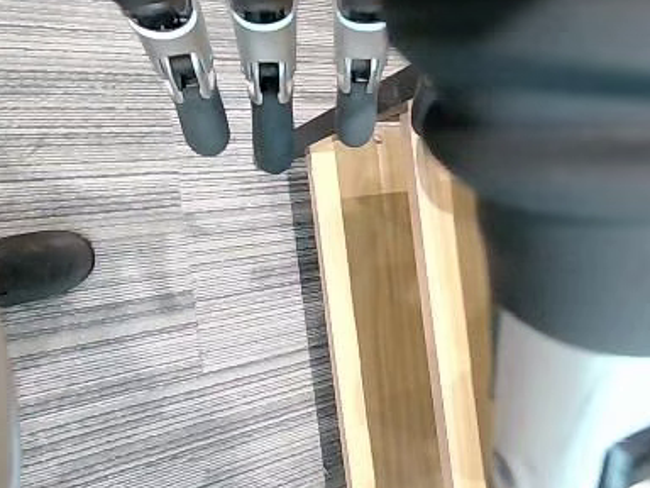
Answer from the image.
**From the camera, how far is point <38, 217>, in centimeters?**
Somewhere near 49.5 centimeters.

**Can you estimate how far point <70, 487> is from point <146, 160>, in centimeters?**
That's roughly 34.8 centimeters.

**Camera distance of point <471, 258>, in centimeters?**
I'd say 40.9 centimeters.

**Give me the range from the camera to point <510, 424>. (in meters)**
It's about 0.071 meters away.

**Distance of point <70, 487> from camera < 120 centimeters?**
yes

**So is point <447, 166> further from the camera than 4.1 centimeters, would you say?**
yes

